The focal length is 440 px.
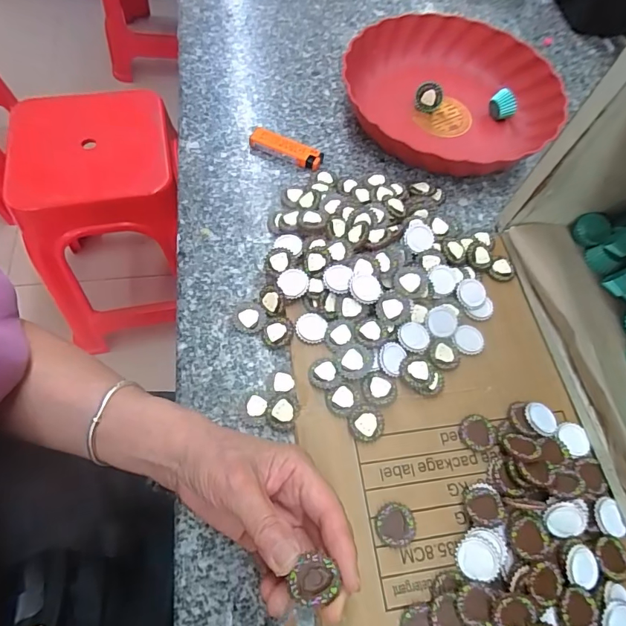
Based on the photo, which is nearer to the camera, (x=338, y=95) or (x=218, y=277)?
(x=218, y=277)

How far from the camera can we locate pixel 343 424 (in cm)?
34.3

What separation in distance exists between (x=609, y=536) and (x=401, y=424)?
0.16 meters

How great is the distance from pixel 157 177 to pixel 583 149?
2.172ft

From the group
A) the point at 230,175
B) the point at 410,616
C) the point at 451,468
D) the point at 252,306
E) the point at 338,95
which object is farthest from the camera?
the point at 338,95

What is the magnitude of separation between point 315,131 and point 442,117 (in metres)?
0.16

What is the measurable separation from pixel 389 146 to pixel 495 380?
258 millimetres

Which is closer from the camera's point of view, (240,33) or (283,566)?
(283,566)

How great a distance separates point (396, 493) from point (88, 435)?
222 mm

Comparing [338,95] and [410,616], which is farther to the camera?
[338,95]

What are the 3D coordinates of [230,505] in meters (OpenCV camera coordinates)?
(-0.047, 0.109, 0.252)

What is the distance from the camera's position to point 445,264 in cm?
40.4

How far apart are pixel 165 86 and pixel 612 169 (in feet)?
5.49

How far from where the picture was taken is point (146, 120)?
815 mm

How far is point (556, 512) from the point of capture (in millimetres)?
311

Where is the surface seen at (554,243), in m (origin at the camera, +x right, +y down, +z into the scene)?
(0.237, -0.068, 0.437)

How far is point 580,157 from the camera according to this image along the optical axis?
0.35m

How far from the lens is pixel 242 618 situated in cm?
29.2

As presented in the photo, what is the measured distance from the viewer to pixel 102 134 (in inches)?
32.24

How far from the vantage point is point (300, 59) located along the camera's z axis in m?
0.56

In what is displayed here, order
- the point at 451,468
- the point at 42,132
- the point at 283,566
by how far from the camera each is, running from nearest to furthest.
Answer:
1. the point at 283,566
2. the point at 451,468
3. the point at 42,132

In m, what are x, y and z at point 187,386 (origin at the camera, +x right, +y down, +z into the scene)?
(-0.102, 0.060, 0.362)

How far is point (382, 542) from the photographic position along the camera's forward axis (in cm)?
31.0
